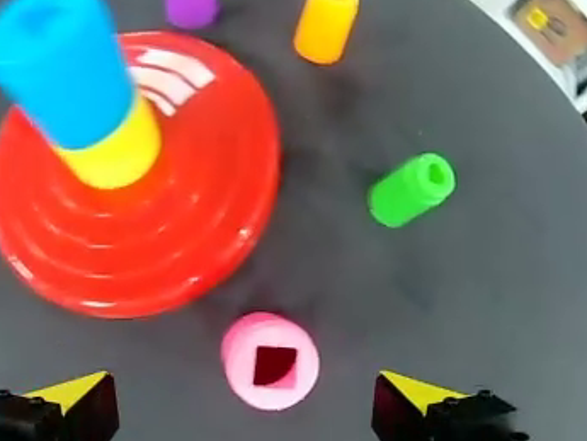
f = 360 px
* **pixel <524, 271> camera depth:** 218 mm
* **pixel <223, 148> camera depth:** 175 mm
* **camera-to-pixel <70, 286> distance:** 145 mm
